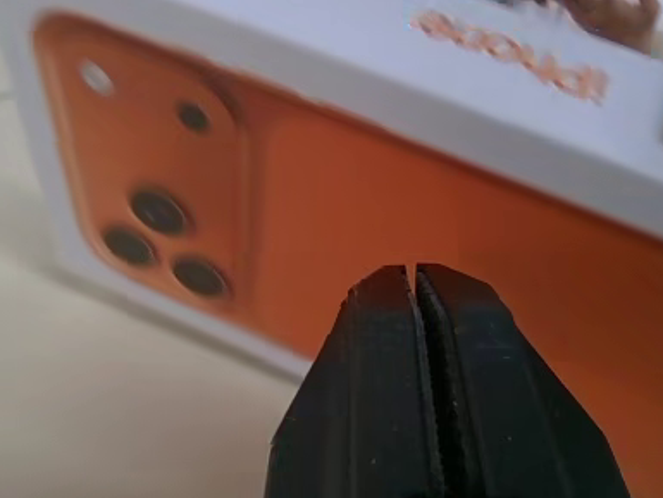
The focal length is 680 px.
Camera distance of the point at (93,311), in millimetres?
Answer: 179 millimetres
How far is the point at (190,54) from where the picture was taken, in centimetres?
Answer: 11.4 centimetres
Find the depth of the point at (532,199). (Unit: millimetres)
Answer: 105 millimetres
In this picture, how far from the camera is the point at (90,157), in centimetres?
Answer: 14.5 centimetres
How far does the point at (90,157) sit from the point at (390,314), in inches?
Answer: 3.6 inches
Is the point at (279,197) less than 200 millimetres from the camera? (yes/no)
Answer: Yes
